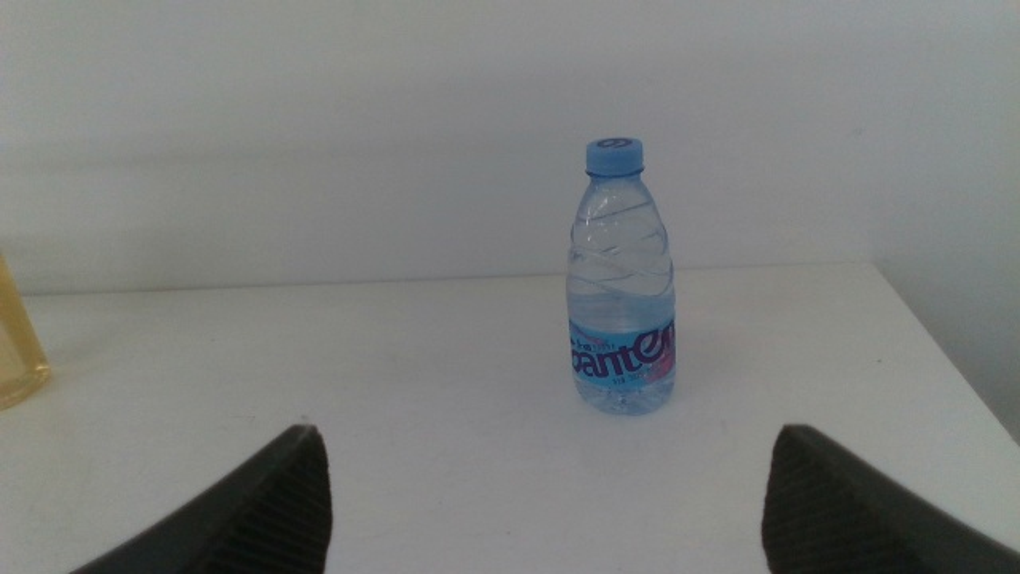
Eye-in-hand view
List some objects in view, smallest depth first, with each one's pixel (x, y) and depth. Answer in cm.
1. clear plastic water bottle: [620, 306], 40.4 cm
2. yellow translucent cup: [24, 369], 54.2 cm

